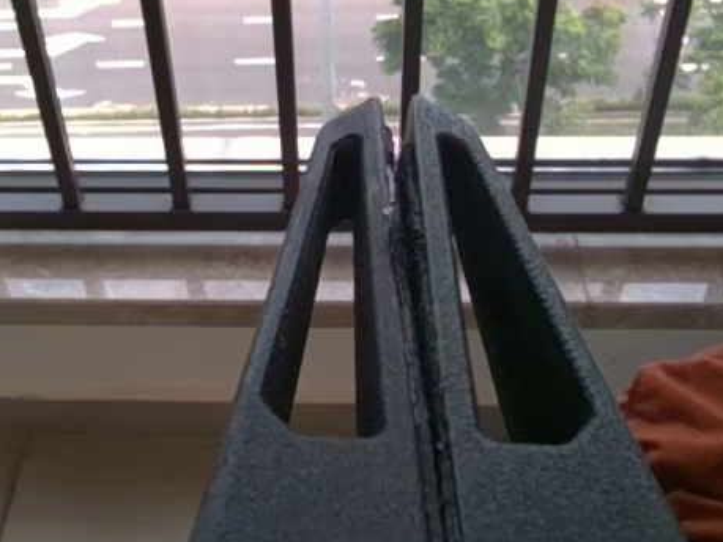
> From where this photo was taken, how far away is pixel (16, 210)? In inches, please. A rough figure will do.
About 45 in
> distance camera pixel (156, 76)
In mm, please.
About 1007 mm
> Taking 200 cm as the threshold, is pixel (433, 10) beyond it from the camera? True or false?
False
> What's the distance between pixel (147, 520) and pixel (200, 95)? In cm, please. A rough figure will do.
About 53 cm
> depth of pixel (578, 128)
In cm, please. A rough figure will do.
About 113 cm
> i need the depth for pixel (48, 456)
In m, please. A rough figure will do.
About 1.32 m
